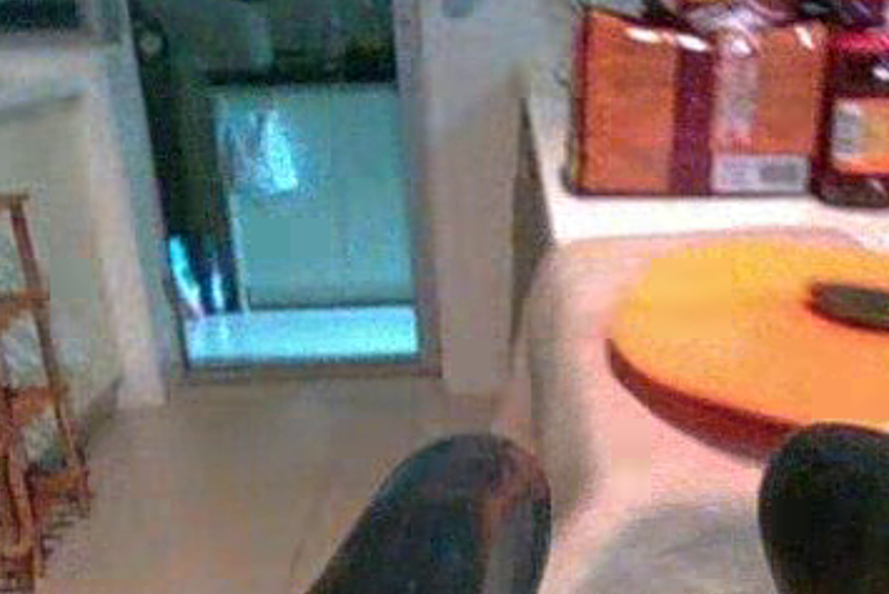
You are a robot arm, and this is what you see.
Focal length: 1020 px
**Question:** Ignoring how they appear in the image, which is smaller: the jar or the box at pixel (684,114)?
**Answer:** jar

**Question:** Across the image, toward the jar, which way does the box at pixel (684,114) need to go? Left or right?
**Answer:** right

